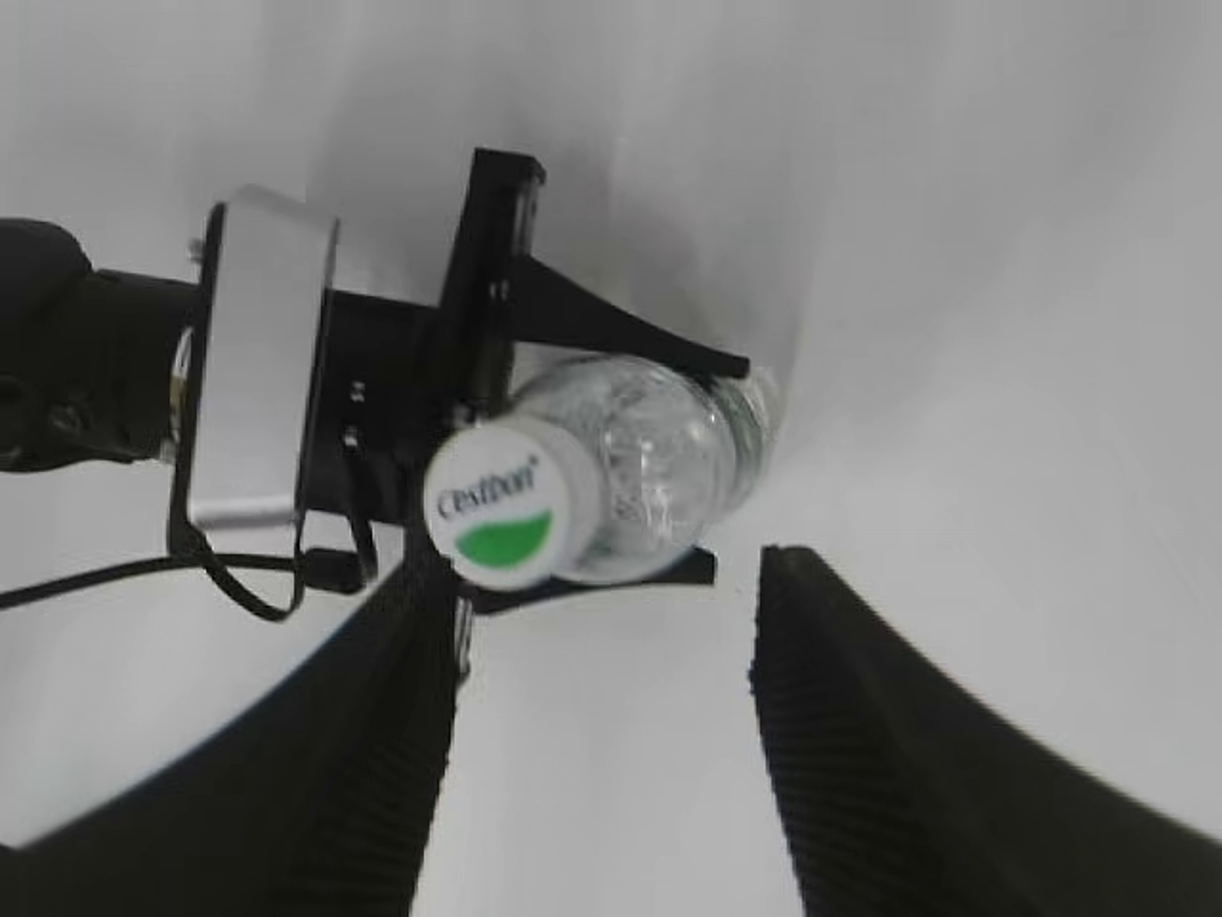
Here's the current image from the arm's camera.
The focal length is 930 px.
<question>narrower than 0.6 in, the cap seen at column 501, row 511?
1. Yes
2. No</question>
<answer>2</answer>
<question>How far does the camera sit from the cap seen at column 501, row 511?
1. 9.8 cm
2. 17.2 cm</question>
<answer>2</answer>
